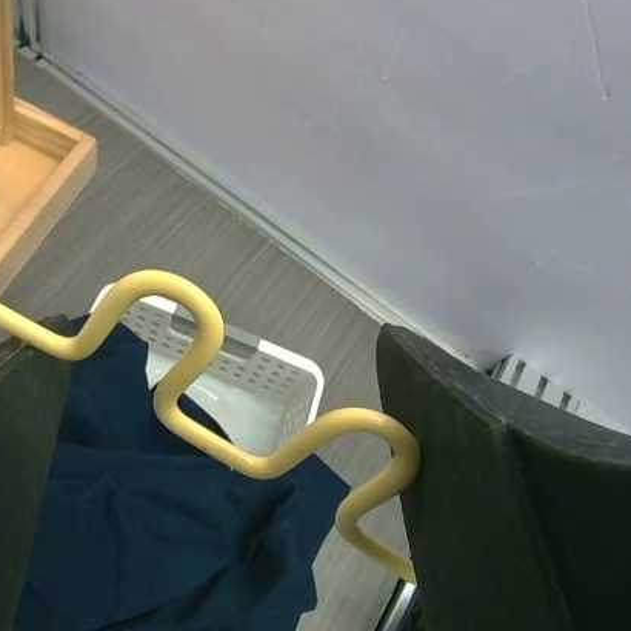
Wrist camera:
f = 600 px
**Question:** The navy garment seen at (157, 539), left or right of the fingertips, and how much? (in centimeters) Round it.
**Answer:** It comes to 4 cm to the left.

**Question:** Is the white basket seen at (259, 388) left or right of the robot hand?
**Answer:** Right for the white basket seen at (259, 388).

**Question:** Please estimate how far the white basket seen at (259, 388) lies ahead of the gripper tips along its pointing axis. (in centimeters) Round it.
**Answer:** That'd be 19 cm.

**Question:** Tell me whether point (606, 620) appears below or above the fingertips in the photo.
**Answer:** Point (606, 620) appears below the fingertips in the photo.

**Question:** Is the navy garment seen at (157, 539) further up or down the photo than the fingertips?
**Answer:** The navy garment seen at (157, 539) is further down in the photo.

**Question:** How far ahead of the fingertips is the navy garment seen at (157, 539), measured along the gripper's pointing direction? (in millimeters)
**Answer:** 17 mm or so.

